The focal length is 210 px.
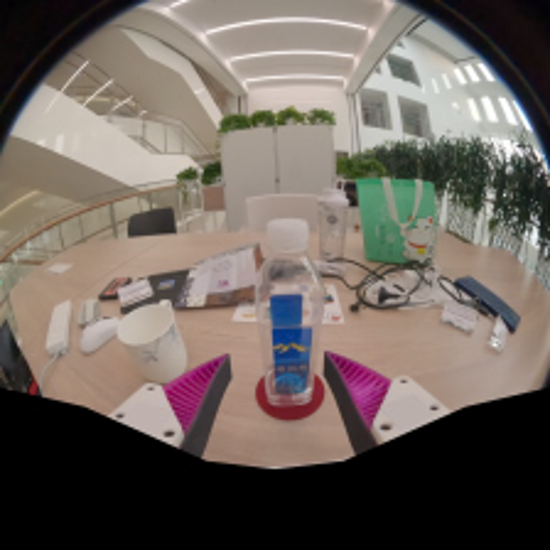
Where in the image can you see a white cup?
(151,337)

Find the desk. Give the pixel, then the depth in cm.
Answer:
[394,344], 30.3 cm

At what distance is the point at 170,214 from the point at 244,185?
156.9 cm

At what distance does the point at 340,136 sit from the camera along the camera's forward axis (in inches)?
213.85

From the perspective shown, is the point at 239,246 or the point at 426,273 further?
the point at 239,246

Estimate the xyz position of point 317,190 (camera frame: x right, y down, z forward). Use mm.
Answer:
(548, -1102, 2649)

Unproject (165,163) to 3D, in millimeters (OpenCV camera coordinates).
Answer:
(-2641, -2638, 4115)

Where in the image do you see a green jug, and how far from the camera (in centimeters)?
(391, 217), 53.1 centimeters

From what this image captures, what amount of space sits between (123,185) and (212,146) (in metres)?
3.462

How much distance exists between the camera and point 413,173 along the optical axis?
9.913ft

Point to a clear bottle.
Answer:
[288,308]

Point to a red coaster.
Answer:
(290, 413)

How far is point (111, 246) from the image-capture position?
1.021 metres

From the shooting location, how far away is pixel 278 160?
8.389 ft

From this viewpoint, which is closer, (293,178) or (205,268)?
(205,268)

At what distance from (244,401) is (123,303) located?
1.260ft

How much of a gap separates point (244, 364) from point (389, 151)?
5.124 m

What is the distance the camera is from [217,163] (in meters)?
2.824

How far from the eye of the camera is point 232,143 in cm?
252.0

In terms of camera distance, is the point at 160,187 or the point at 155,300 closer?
the point at 155,300

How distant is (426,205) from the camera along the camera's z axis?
18.62 inches

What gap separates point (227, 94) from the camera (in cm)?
526.9
